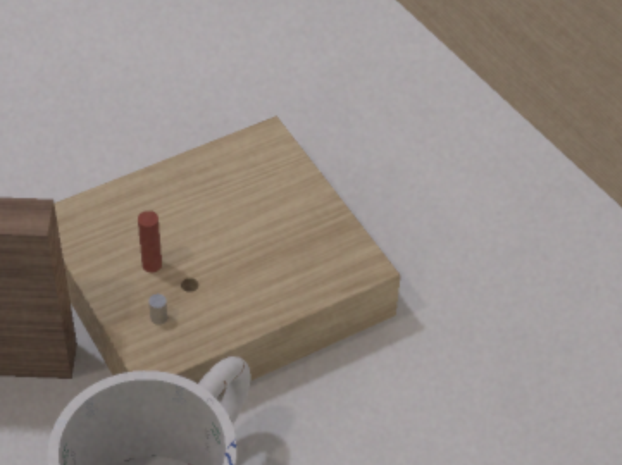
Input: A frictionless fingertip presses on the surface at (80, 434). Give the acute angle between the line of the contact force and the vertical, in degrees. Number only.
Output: 89
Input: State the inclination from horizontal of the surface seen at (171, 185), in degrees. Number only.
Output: 0
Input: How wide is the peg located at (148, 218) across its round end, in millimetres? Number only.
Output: 10
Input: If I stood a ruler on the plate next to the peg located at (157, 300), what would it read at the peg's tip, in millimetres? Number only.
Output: 13
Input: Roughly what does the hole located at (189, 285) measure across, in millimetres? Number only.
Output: 9
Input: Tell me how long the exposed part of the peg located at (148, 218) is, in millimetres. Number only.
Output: 34
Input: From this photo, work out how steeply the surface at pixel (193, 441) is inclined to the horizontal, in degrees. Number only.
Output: 88
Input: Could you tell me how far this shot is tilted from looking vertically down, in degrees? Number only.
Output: 40
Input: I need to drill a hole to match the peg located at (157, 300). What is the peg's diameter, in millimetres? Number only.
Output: 8
